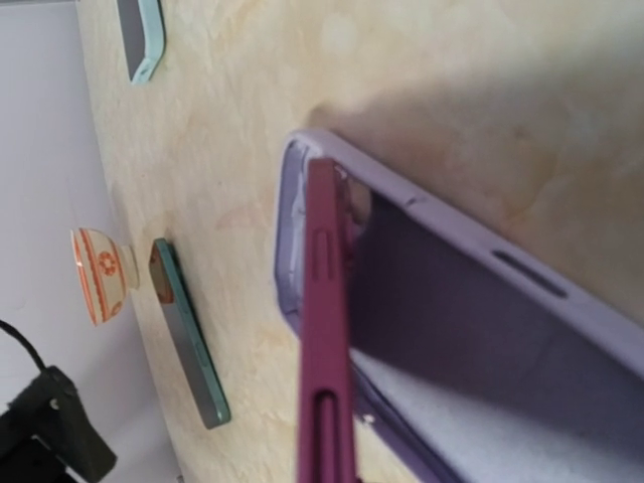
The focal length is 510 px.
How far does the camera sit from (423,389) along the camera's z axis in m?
0.140

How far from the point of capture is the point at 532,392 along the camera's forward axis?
10.7cm

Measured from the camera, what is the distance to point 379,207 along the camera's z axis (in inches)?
5.67

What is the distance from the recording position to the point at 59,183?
651 mm

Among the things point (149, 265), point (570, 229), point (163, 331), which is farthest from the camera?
point (163, 331)

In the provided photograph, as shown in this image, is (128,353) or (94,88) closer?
(94,88)

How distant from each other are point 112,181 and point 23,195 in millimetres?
147

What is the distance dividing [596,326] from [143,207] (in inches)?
16.72

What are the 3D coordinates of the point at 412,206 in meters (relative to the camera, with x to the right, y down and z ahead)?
(0.023, -0.008, 0.122)

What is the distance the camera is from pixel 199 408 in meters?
0.391

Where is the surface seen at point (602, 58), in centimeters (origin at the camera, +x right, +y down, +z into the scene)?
(5.2, -3.3, 8.3)

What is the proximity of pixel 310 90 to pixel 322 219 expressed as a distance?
8.0cm

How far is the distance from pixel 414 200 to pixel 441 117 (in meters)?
0.022

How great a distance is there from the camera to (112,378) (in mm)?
657

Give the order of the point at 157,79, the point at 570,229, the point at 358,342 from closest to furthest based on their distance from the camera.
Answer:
the point at 570,229 < the point at 358,342 < the point at 157,79

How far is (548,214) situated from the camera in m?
0.101

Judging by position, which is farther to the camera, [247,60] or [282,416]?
[282,416]

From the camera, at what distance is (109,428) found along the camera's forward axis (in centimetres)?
64.6

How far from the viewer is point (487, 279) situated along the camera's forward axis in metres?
0.113

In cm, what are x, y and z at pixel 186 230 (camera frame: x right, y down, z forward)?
(-8.8, -0.7, 33.9)

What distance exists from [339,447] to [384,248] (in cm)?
8.8

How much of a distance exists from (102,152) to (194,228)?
376 millimetres

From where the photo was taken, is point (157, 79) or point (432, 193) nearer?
point (432, 193)
